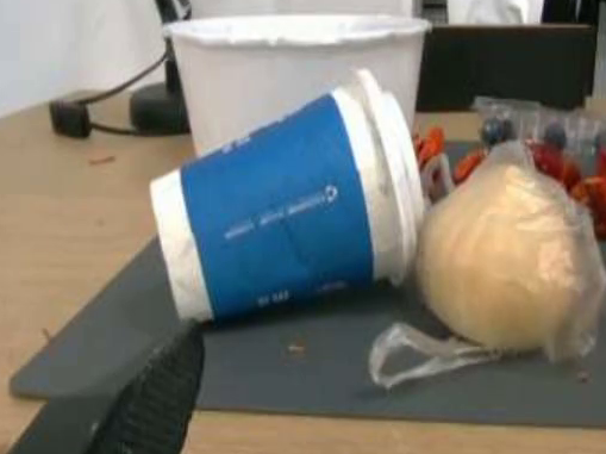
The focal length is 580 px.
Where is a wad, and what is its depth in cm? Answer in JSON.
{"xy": [512, 261], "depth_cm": 25.5}
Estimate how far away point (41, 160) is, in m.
0.556
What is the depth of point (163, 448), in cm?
10.0
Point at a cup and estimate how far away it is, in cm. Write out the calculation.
Pixel: (291, 207)
Edge pixels: (157, 222), (416, 169)
Size in the image = sqrt((416 - 157)**2 + (222 - 169)**2) = 264 px
Physical size ~ 12.4 cm
Distance from the camera = focal length * physical size / size in the image = 580 * 12.4 / 264 = 27.2 cm
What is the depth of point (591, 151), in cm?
47.4
